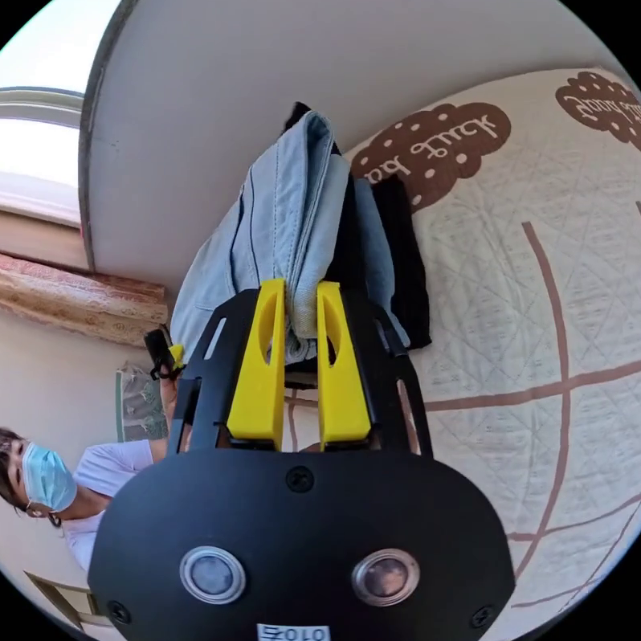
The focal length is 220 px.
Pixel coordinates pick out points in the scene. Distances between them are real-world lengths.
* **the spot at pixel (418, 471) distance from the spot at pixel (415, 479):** 2mm
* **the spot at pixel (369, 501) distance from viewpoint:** 43mm
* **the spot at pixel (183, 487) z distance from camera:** 40mm
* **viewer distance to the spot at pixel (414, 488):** 45mm
